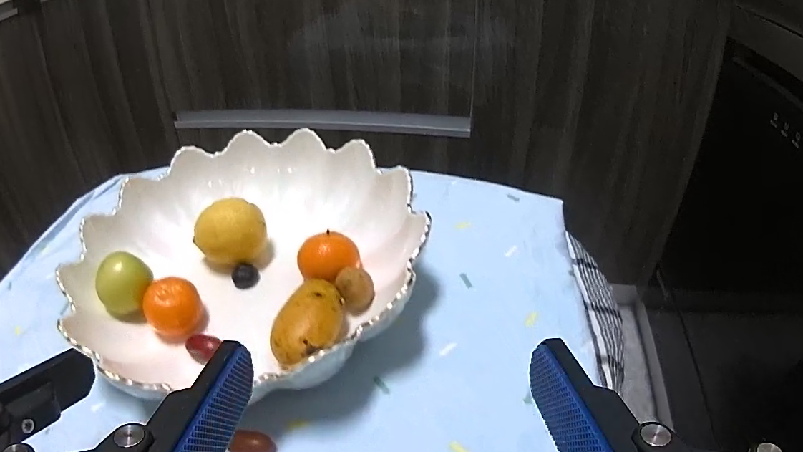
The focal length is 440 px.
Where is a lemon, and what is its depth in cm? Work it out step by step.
Position in the image: (231, 234)
Edges: (230, 198), (230, 265)
Apparent size = 265 - 198 = 67 px
Real size ~ 5.3 cm
Depth = focal length * real size / apparent size = 440 * 5.3 / 67 = 34.8 cm
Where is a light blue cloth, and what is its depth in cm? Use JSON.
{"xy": [426, 445], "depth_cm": 23.3}
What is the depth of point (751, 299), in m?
0.45
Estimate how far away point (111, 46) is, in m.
0.72
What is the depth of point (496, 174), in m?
0.76
